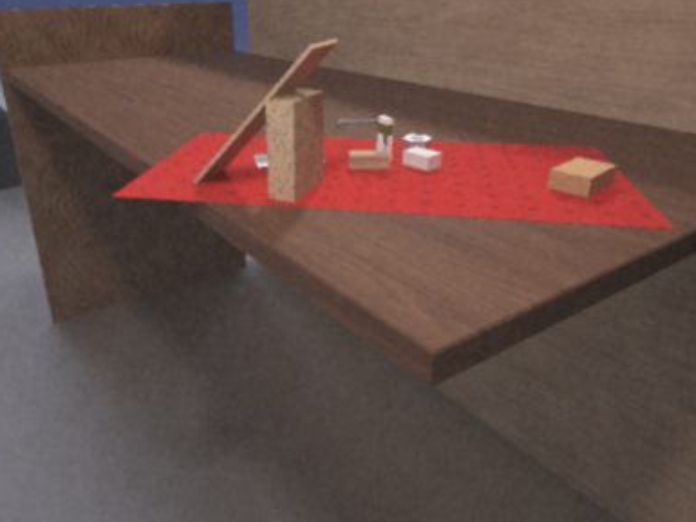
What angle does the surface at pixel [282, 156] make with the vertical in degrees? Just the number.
0

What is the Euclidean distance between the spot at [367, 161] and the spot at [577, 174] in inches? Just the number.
9.0

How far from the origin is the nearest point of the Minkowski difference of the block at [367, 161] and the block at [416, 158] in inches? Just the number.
0.8

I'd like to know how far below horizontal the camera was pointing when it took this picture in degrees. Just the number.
26

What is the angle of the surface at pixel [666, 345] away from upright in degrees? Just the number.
0

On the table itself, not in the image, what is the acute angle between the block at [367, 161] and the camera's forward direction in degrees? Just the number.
87

